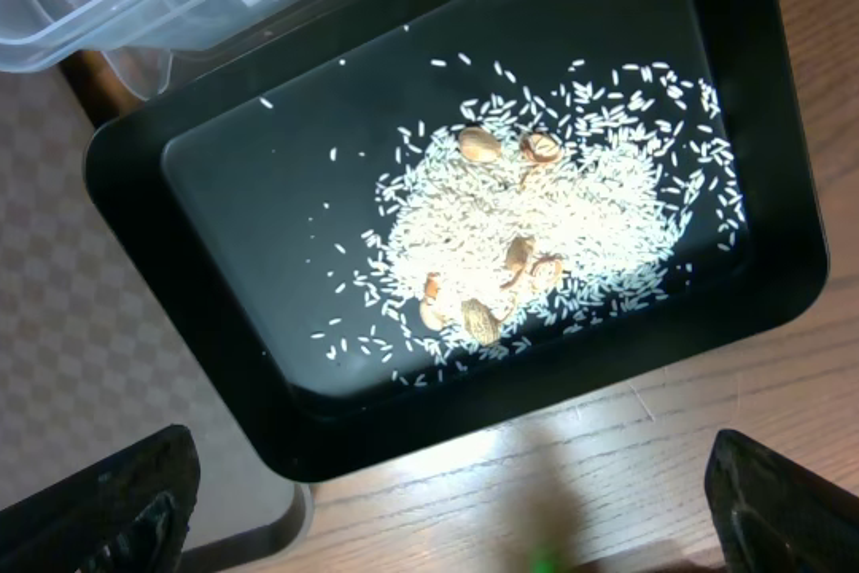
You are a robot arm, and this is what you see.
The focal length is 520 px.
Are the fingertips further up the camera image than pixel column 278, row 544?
Yes
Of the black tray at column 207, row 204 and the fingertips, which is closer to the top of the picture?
The black tray at column 207, row 204
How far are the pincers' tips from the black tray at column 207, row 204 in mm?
About 206 millimetres
